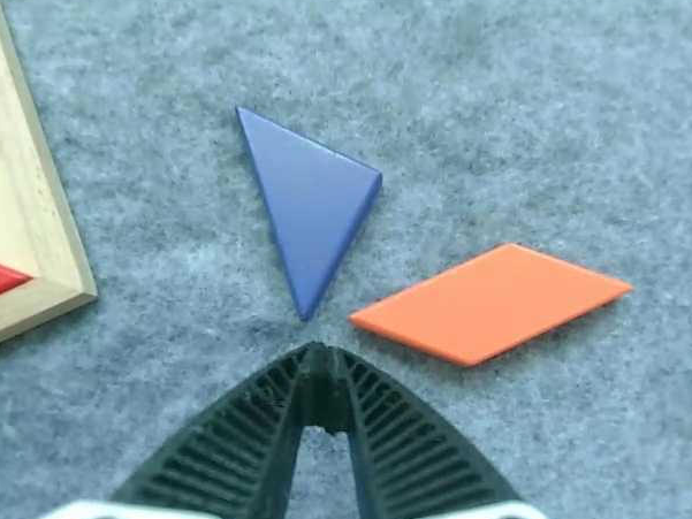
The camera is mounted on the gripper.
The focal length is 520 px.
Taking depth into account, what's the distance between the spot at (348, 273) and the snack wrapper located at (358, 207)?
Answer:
There isn't a snack wrapper in this view.
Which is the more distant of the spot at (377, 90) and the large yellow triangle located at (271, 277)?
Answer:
This photo doesn't show any large yellow triangle.
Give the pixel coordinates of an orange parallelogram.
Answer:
(489, 302)
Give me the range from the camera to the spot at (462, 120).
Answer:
Close to 0.154 m.
